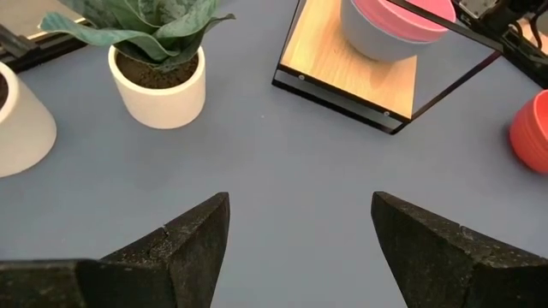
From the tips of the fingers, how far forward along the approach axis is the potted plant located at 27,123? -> 149 millimetres
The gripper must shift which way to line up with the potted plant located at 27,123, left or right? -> left
